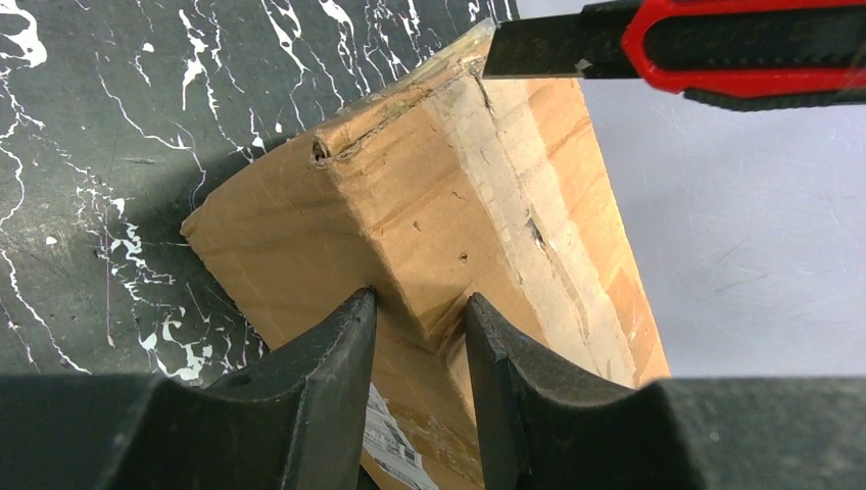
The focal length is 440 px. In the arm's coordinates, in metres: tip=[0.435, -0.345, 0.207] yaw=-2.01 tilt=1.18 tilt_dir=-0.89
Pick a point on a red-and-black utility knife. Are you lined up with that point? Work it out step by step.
Red-and-black utility knife: at (756, 55)
Where the gripper would land, going straight down: (417, 301)
Gap right in the image: about 0.009 m
Gap up in the image: about 0.055 m
Image right, in the arm's axes = (cos(yaw), sin(yaw)) = (cos(-2.01), sin(-2.01)) = (-0.425, -0.905)
Image up, in the arm's axes = (-sin(yaw), cos(yaw)) = (0.905, -0.425)
Move = gap right * image right + gap up * image up = 0.009 * (-0.425, -0.905) + 0.055 * (0.905, -0.425) = (0.046, -0.032) m
New position = tip + move = (0.435, -0.345) + (0.046, -0.032) = (0.481, -0.377) m
Length of the move = sqrt(0.046^2 + (-0.032)^2) = 0.056 m
Lined up (within 0.02 m)? 0.056 >= 0.02, so no
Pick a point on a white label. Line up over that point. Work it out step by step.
White label: at (389, 448)
Where the gripper would land, going straight down: (417, 301)
Gap right in the image: about 0.065 m (measured in the arm's xy plane; from this camera angle, the point appears left of the landing spot)
Gap up in the image: about -0.083 m
Image right, in the arm's axes = (cos(yaw), sin(yaw)) = (cos(-2.01), sin(-2.01)) = (-0.425, -0.905)
Image up, in the arm's axes = (-sin(yaw), cos(yaw)) = (0.905, -0.425)
Move = gap right * image right + gap up * image up = 0.065 * (-0.425, -0.905) + (-0.083) * (0.905, -0.425) = (-0.103, -0.024) m
New position = tip + move = (0.435, -0.345) + (-0.103, -0.024) = (0.332, -0.369) m
Length of the move = sqrt((-0.103)^2 + (-0.024)^2) = 0.106 m
Already lined up (within 0.02 m)? 0.106 >= 0.02, so no
